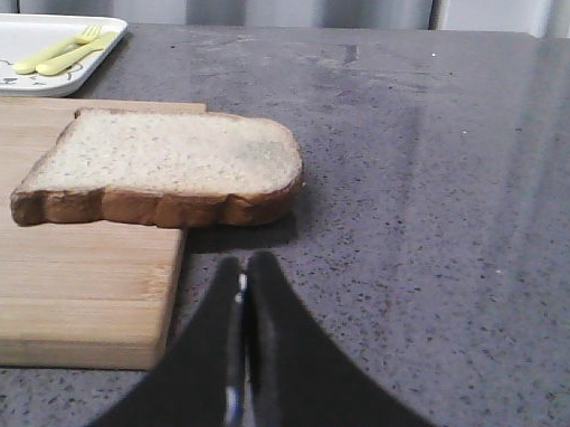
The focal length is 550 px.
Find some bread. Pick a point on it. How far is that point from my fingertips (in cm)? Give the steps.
Where the fingertips would meet: at (255, 296), depth ~ 11.7 cm
Bread: at (167, 170), depth ~ 28.0 cm
Forward = object depth - fingertip depth = 28.0 - 11.7 = 16.3 cm
Right of the fingertips ~ -4.1 cm
Down from the fingertips ~ -1.9 cm
Total distance = sqrt(forward**2 + right**2 + down**2) = sqrt(16.3**2 + (-4.1)**2 + (-1.9)**2) = 16.9 cm
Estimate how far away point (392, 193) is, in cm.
33.1
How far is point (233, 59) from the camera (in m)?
0.583
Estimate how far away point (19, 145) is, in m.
0.341
